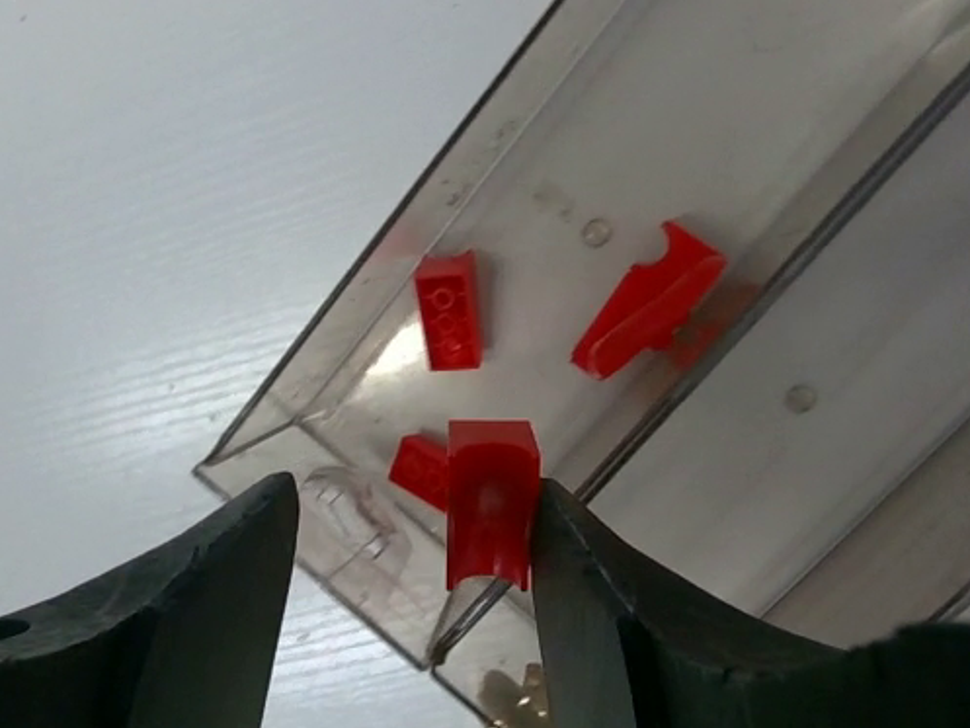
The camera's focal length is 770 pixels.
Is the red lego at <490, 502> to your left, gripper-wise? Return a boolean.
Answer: false
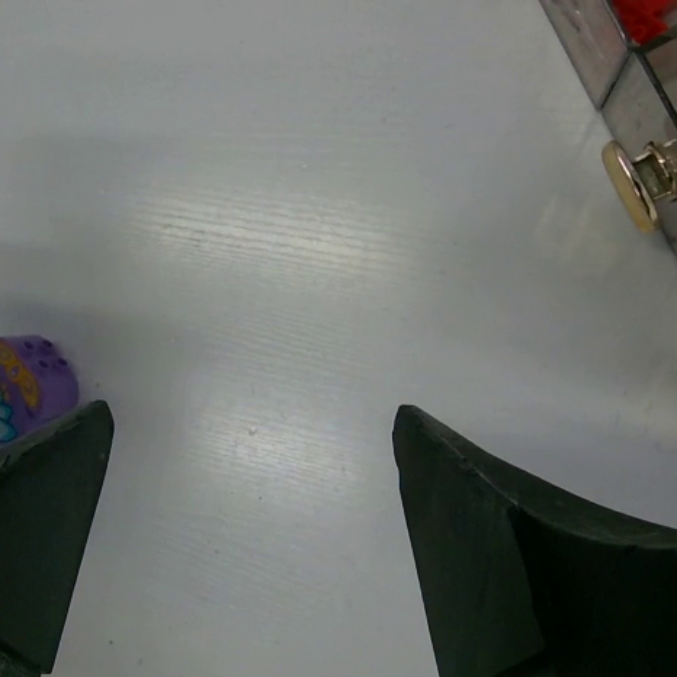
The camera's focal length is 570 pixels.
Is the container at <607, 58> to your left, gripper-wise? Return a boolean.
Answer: false
